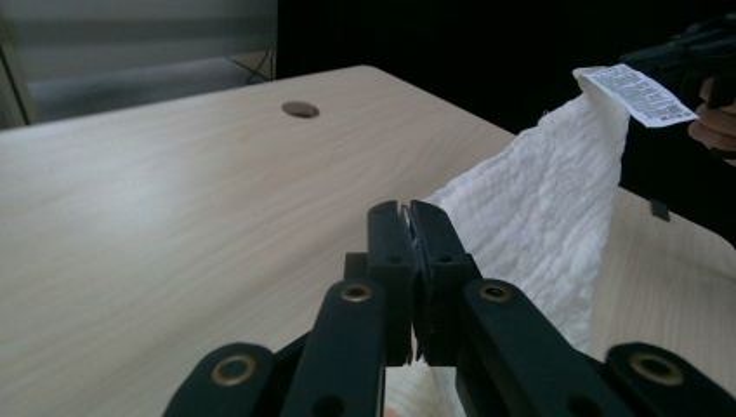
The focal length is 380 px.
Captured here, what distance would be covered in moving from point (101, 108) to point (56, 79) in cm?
26.1

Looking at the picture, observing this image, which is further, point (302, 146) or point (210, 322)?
point (302, 146)

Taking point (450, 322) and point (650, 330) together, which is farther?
point (650, 330)

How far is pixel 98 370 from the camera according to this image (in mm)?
201

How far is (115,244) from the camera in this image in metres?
0.266

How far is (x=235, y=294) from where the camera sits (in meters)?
0.257

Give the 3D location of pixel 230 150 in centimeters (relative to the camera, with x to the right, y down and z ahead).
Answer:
(-14.2, -6.0, 38.5)

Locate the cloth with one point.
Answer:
(540, 228)

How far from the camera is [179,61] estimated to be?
1506mm

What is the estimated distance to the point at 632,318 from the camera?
327mm

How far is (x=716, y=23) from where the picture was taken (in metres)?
0.282

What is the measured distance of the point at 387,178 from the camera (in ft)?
1.349

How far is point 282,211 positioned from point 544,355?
0.971 feet

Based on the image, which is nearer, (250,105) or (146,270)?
(146,270)

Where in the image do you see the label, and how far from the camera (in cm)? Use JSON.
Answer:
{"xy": [644, 96], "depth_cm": 23.6}

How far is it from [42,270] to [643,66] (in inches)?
16.79

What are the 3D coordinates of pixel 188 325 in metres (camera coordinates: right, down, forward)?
(-0.111, 0.072, 0.232)

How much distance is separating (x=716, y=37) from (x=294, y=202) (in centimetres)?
34.7

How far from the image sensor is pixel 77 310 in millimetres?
223
